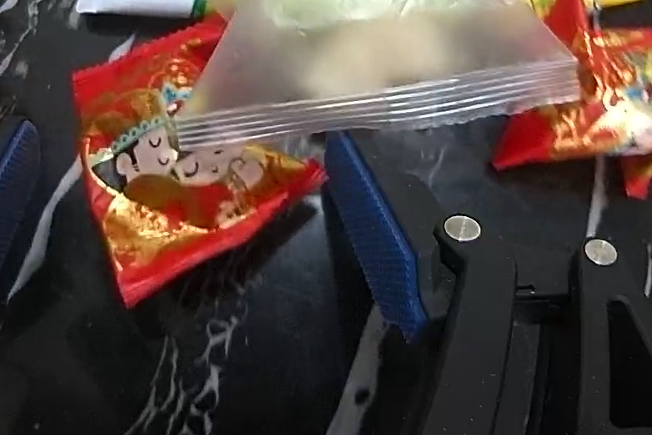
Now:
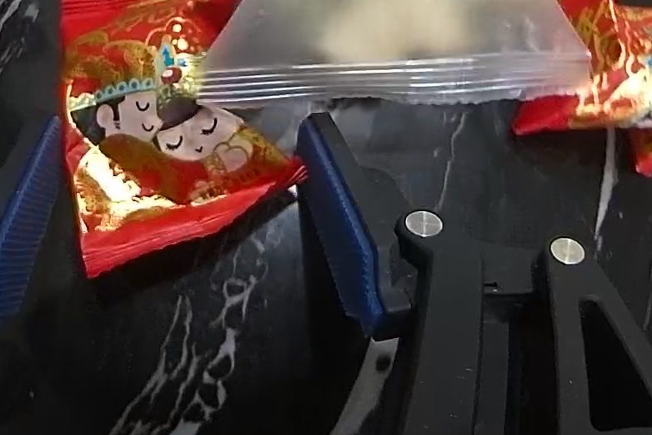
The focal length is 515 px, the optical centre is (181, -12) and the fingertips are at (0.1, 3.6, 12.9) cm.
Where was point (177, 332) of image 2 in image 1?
[165, 369]
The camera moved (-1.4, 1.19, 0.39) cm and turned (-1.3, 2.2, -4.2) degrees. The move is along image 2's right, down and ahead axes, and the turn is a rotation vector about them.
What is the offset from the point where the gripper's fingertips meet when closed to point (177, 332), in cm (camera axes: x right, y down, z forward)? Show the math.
In image 1: (165, 369)
Lens distortion: too large to triangulate
Estimated depth ≈ 10.2 cm
Right of the camera ≈ -0.1 cm
Down from the camera ≈ 8.1 cm
From the fingertips = (right, down, depth) − fingertips = (-0.1, 8.1, 10.2) − (0.1, 3.6, 12.9) = (-0.2, 4.5, -2.7) cm
Would closing now pinch that exact spot? no
